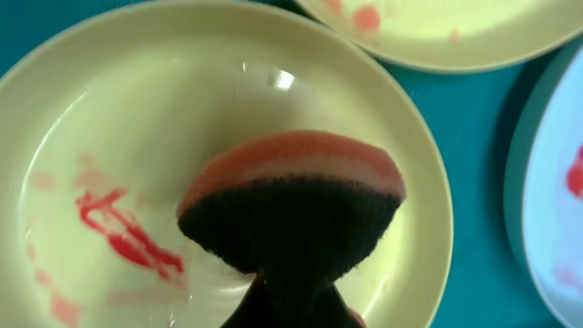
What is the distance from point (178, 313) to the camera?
0.434 ft

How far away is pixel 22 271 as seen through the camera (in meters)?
0.118

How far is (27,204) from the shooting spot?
0.115 m

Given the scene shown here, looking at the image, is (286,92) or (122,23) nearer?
(122,23)

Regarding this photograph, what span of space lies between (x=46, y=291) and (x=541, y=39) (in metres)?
0.232

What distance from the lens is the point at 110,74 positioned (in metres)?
0.109

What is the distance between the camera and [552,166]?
0.140m

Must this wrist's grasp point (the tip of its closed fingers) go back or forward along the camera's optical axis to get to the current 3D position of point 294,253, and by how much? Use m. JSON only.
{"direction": "back", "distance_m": 0.029}

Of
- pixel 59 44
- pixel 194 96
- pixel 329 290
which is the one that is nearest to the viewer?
pixel 329 290

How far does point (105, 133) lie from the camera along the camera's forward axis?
115mm

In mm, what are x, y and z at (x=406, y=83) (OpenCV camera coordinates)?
(50, -35, 128)

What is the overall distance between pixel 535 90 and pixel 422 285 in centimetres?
10.4

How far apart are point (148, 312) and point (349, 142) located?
4.55 inches

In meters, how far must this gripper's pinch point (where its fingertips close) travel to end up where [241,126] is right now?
0.059

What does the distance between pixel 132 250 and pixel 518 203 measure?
0.580 feet

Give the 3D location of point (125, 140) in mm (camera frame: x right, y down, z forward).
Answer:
(-66, -10, 117)

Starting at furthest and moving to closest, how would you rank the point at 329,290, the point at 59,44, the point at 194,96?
1. the point at 194,96
2. the point at 59,44
3. the point at 329,290

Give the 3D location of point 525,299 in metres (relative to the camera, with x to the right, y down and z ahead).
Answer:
(0.126, 0.073, 0.159)

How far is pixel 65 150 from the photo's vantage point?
0.114 meters

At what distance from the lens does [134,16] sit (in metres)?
0.094

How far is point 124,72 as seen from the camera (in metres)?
0.110

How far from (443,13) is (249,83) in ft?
0.283

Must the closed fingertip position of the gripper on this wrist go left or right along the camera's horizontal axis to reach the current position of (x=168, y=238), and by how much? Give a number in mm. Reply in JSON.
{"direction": "left", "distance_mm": 52}

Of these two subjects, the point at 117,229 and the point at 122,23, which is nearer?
the point at 122,23

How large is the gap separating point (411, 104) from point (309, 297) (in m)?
0.085

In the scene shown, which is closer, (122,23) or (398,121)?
(122,23)

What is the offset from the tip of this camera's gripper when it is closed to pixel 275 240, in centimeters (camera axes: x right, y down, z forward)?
(-0.3, -1.6, -2.8)
